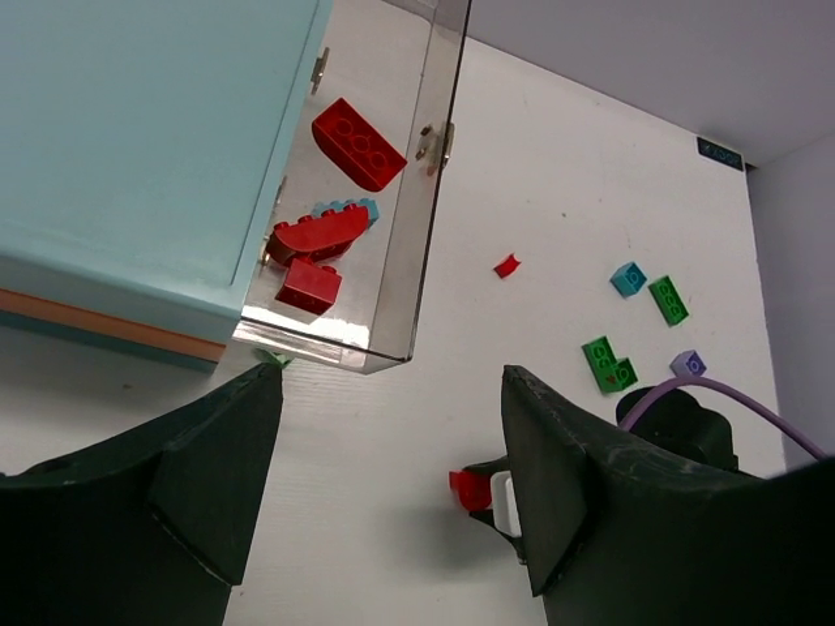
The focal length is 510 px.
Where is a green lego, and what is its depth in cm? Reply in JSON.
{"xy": [662, 290], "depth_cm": 69.0}
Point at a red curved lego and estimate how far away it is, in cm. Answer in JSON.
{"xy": [346, 137], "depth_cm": 34.7}
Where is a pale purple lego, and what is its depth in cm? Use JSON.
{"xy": [688, 364], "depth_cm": 66.5}
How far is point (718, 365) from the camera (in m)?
0.72
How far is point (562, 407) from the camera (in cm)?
10.7
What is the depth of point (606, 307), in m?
0.66
